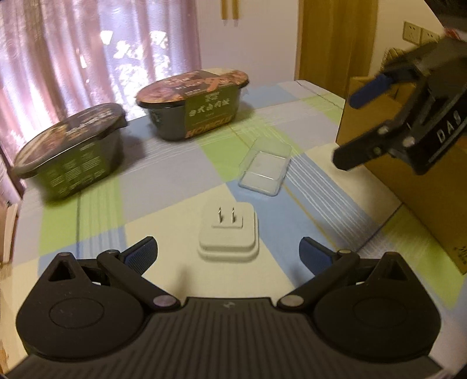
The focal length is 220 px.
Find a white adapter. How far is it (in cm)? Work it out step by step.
Pixel: (229, 225)
Edges: (200, 230), (258, 233)
Span in the image = √((258 - 200)² + (233 - 230)²) = 58 px
Actual span ≈ 5.7 cm
Distance = focal length × actual span / span in the image = 220 × 5.7 / 58 = 21.6 cm
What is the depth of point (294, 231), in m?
0.24
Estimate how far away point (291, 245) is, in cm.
22.5
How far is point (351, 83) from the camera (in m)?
0.27
